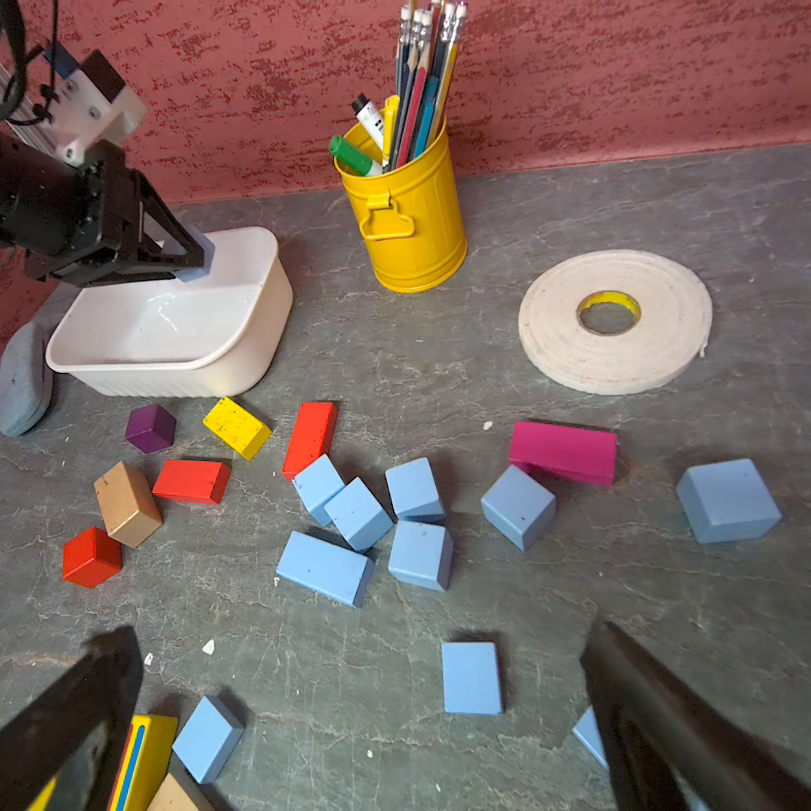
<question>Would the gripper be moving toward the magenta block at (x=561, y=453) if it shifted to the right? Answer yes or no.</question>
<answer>yes</answer>
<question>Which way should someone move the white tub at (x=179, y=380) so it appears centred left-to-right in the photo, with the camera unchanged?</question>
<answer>right</answer>
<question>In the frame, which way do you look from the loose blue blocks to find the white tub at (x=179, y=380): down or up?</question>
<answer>up</answer>
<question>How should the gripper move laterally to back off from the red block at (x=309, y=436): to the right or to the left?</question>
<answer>right</answer>
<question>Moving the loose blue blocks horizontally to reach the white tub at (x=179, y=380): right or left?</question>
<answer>left</answer>
